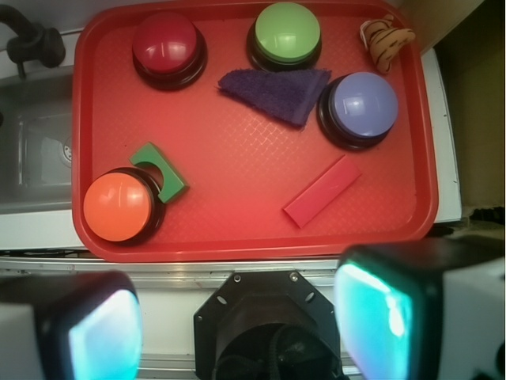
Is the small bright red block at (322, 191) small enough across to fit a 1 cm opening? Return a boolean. False
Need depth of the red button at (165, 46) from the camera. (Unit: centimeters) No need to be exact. 28 cm.
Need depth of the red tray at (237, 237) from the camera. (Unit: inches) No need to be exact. 12 in.
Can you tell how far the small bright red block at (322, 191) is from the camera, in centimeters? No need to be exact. 29 cm.
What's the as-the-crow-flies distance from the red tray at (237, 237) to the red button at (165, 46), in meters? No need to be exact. 0.23 m.
